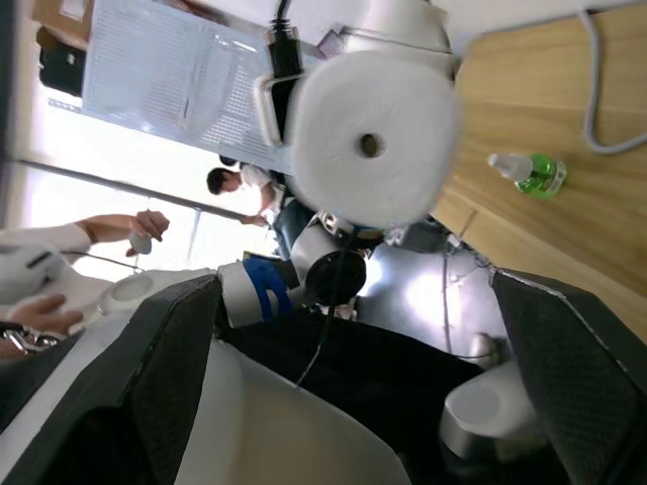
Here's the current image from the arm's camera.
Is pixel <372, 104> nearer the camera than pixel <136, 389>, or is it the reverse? pixel <136, 389>
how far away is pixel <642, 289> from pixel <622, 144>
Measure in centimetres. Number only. 13.5
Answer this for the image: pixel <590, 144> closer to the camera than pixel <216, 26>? yes
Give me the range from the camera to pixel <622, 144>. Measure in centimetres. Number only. 35.4
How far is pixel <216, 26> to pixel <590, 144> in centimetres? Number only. 127.5
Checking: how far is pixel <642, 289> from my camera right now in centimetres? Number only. 31.2
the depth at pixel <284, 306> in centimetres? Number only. 39.2
